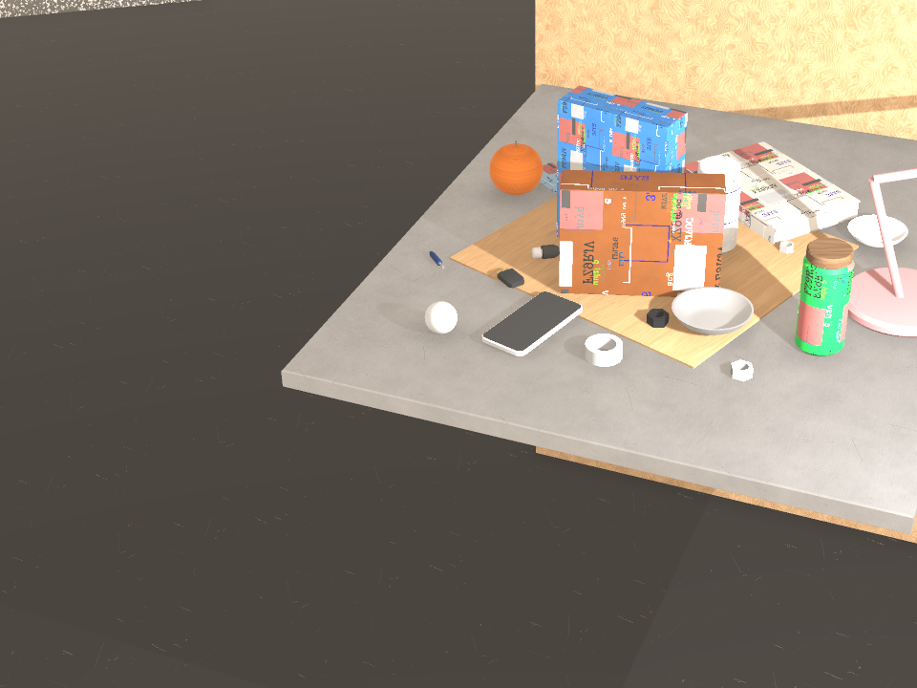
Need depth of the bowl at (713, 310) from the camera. 2.08 m.
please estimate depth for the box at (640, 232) 2.07 m.
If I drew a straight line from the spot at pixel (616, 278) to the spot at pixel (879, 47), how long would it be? 0.67 m.
